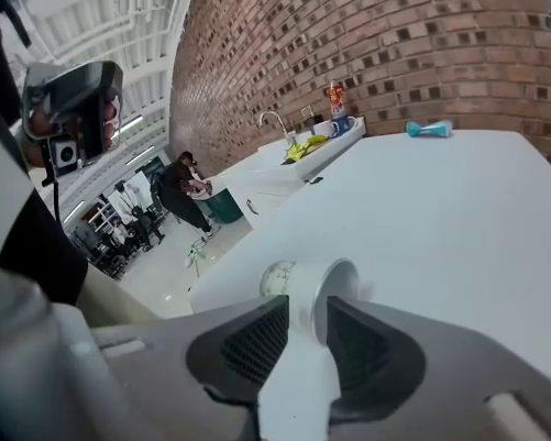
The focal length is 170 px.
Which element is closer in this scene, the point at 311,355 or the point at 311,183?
the point at 311,355

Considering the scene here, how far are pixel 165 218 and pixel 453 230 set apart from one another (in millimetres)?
5421

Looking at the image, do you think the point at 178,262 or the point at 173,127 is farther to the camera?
the point at 173,127

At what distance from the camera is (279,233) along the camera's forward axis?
32.4cm

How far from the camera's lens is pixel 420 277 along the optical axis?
132 mm

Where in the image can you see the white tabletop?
(471, 217)

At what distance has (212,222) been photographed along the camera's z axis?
9.473ft

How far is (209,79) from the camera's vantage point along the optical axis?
1.338 m

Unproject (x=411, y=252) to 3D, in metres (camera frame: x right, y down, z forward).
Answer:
(0.163, 0.042, 0.159)

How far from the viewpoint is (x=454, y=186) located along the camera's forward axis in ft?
0.597

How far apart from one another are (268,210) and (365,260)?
0.792 m

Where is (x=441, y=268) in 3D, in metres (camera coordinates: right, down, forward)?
(0.177, 0.057, 0.123)

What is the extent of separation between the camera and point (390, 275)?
0.155 metres

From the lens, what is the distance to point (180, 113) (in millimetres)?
2667

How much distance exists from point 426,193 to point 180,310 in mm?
2043

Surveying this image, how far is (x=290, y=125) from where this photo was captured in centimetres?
102.4

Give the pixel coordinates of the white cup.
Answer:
(302,284)

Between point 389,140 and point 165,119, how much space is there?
5.855 m

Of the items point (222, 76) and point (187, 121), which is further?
point (187, 121)
